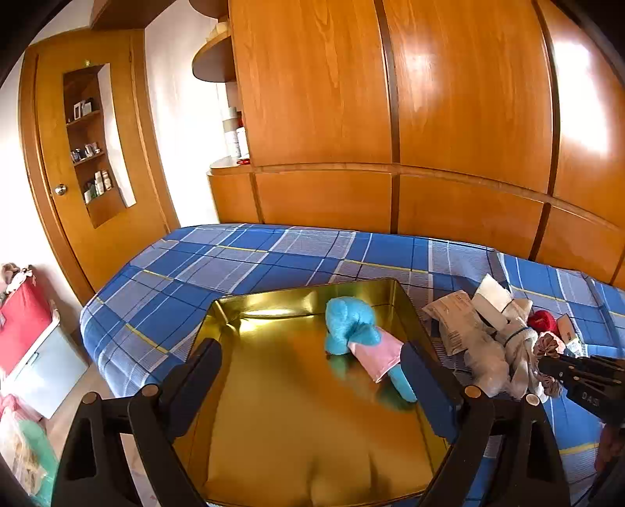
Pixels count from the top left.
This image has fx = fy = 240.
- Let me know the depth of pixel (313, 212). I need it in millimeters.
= 603
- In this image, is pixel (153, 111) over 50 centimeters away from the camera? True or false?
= true
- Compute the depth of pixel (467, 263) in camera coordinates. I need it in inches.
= 15.8
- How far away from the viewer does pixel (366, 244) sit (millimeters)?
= 492
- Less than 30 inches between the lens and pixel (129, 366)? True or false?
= true
